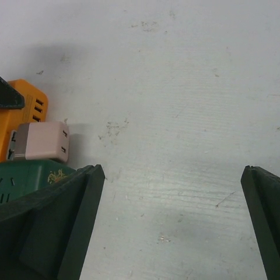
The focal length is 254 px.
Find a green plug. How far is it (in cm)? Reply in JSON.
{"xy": [24, 181], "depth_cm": 21.5}
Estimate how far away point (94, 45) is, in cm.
33.2
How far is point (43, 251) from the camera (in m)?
0.084
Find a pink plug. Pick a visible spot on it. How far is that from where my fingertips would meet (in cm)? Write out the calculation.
Where the fingertips would meet: at (172, 170), depth ≈ 14.9 cm
Pink plug: at (42, 141), depth ≈ 24.9 cm
Ahead = object depth − fingertip depth = 24.9 − 14.9 = 10.0 cm
Right of the fingertips ≈ -13.0 cm
Down from the fingertips ≈ -1.6 cm
Distance = √(ahead² + right² + down²) = √(10.0² + (-13.0)² + (-1.6)²) = 16.5 cm
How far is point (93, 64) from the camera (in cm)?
32.1
